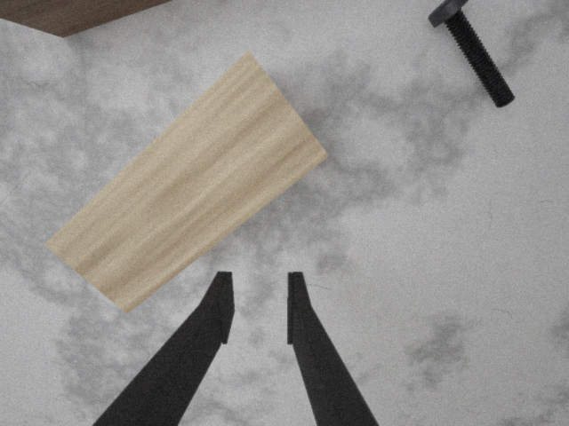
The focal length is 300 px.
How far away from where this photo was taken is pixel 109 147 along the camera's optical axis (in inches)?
6.07

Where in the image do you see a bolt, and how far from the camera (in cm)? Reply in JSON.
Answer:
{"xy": [472, 50], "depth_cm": 12.8}

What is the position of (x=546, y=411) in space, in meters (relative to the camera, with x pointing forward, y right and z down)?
(0.215, 0.190, 0.144)

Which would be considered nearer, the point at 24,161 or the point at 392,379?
the point at 24,161

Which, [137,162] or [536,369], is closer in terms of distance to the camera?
[137,162]

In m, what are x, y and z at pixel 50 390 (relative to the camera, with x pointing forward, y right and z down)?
(0.212, -0.168, 0.127)

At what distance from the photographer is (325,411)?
0.071m

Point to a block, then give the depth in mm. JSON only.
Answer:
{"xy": [189, 186], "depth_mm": 104}

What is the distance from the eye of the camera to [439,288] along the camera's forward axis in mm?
181

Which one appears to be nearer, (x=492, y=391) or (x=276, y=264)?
(x=276, y=264)

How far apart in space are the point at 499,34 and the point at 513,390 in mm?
228

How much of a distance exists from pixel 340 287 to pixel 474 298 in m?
0.084

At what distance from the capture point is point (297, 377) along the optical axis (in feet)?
0.676

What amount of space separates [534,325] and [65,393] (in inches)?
12.79

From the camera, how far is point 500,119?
0.148m

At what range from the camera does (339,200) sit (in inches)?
6.40

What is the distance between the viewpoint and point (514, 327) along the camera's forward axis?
190 mm

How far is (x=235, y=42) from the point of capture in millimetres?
137

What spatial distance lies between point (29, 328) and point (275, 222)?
0.179m
